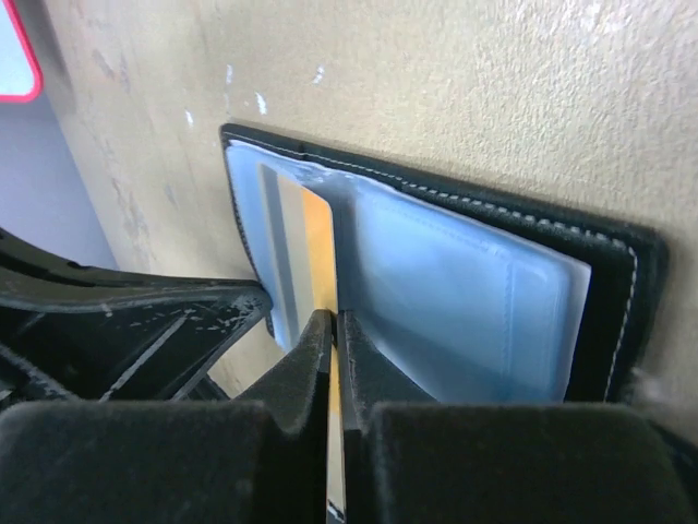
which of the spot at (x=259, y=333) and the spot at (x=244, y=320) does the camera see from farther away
The spot at (x=259, y=333)
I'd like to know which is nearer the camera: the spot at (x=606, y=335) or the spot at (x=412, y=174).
The spot at (x=606, y=335)
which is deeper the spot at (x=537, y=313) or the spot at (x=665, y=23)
The spot at (x=537, y=313)
